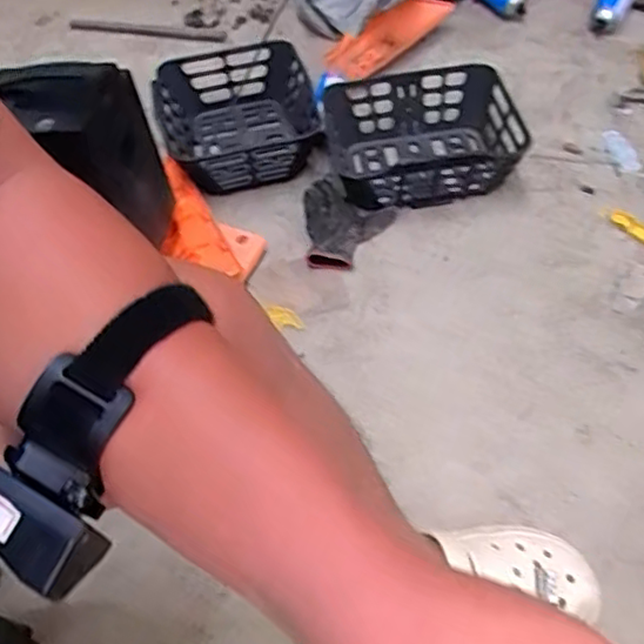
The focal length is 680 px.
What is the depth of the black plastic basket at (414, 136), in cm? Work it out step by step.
Opposite edges: (324, 134), (530, 134)
Real span ~ 36.0 cm
Span in pixels = 530 - 324 = 206 px
Distance from the camera = focal length * real span / span in pixels = 680 * 36.0 / 206 = 118.8 cm
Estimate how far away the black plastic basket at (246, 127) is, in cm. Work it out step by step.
Opposite edges: (160, 133), (315, 99)
Real span ~ 28.8 cm
Span in pixels = sqrt((315 - 160)**2 + (133 - 99)**2) = 159 px
Distance from the camera = focal length * real span / span in pixels = 680 * 28.8 / 159 = 123.2 cm
